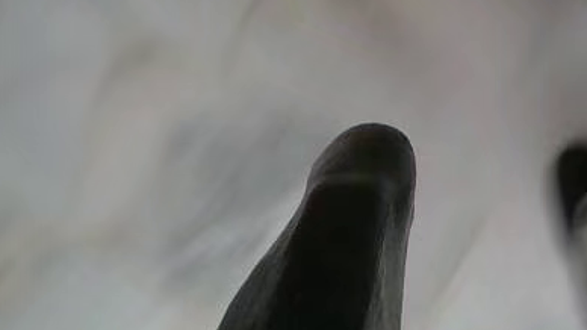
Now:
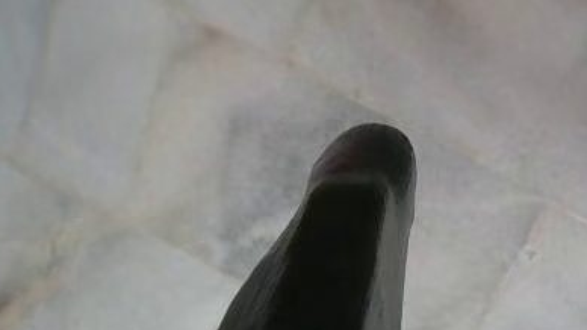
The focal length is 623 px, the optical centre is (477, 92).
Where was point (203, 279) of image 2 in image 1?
[147, 294]
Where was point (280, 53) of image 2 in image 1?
[221, 62]
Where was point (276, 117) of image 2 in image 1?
[218, 127]
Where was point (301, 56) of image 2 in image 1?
[243, 65]
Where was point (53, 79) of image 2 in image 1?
out of view
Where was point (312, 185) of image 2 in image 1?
on the gripper
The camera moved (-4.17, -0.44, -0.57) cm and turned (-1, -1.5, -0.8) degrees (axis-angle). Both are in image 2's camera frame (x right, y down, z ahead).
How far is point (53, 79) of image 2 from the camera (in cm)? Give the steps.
Match in image 1: out of view, so can't triangulate
Depth by eye: about 71.2 cm
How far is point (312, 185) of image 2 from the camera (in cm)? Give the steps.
Match in image 1: it moves with the camera, so can't triangulate
Depth by eye: about 7.8 cm
